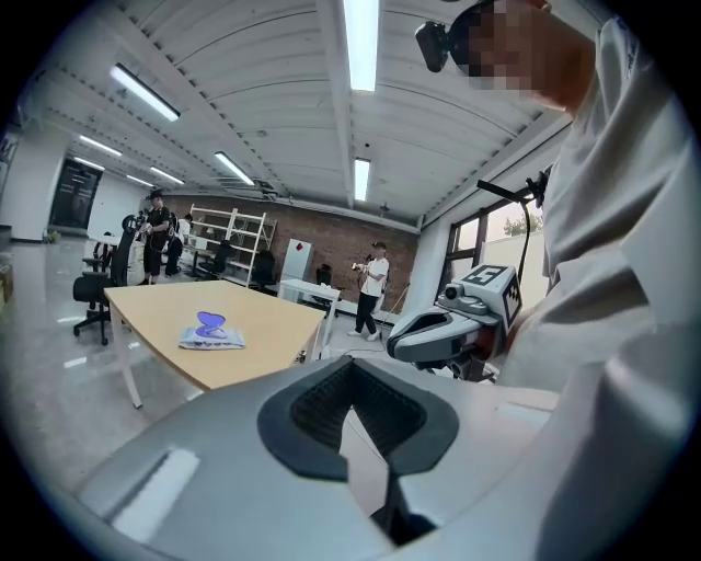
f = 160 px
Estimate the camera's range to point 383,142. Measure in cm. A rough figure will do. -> It's 191 cm away.
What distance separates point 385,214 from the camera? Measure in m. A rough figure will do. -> It's 4.37 m away.
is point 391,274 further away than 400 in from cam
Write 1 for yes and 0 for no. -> 0
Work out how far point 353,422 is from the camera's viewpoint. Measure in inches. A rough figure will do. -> 45 in from the camera.
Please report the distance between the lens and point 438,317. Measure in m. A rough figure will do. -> The camera is 0.20 m from point 438,317.
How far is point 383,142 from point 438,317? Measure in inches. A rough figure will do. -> Approximately 103 in.
